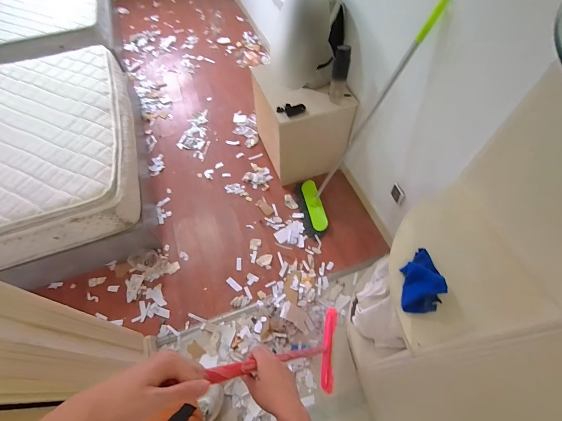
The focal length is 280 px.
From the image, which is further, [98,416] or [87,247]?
[87,247]

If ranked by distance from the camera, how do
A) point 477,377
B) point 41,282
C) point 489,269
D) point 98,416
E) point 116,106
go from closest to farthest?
point 98,416, point 477,377, point 489,269, point 41,282, point 116,106

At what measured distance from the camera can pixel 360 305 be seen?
4.335 ft

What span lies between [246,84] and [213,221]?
1.381m

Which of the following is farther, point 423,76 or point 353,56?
point 353,56

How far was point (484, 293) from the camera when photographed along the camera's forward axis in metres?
0.892

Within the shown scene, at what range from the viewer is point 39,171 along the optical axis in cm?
147.5

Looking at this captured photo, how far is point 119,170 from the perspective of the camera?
1442 millimetres

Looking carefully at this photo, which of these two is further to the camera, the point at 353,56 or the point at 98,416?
the point at 353,56

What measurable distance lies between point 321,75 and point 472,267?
3.892ft

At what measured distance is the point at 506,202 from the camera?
871 millimetres

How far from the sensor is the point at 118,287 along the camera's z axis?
155.8 cm

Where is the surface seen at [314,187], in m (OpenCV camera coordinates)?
(0.218, -0.151, 1.819)

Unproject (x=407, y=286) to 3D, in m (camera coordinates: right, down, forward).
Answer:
(0.362, 0.218, 0.800)

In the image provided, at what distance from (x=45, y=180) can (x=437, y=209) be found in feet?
6.148

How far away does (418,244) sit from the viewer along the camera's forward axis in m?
1.148

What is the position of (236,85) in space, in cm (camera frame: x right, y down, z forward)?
(-39.7, -112.0, 248.9)

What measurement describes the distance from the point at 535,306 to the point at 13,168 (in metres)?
2.284

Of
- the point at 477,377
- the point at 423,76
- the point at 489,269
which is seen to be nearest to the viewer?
the point at 477,377

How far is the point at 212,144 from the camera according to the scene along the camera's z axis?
7.106ft

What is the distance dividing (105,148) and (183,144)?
2.402 ft

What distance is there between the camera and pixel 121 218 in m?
1.409

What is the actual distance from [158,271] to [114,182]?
0.556 metres
